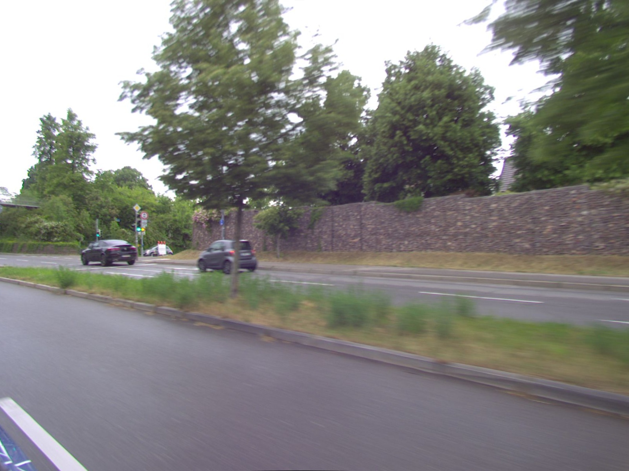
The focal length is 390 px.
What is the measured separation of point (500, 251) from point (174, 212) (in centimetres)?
4654

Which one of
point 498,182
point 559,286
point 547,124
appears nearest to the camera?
point 547,124

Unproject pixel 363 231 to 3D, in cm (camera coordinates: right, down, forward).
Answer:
(288, -22, 2333)

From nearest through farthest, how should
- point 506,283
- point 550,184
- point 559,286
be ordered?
point 559,286 → point 506,283 → point 550,184

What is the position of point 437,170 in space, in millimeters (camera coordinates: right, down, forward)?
(6627, -3439, 21359)

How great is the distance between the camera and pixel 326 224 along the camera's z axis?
24679mm

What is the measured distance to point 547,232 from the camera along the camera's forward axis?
1749cm

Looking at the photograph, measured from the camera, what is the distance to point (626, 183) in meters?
19.2

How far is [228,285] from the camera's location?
10026mm

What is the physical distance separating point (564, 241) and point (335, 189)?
13.5 m

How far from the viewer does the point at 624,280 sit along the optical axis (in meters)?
12.7

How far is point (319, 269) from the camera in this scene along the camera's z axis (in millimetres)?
19249

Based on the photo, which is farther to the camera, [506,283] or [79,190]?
[79,190]

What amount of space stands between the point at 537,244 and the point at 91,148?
61.0 metres

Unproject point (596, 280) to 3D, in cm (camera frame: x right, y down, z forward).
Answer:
(909, 141, 1297)

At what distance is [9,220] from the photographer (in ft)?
182

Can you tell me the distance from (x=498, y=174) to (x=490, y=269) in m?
8.24

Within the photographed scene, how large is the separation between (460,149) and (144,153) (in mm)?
18160

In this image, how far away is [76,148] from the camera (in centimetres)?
5540

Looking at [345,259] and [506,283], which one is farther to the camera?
[345,259]

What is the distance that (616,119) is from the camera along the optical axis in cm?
511

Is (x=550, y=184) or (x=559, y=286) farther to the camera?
(x=550, y=184)

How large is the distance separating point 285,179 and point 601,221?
49.3 ft
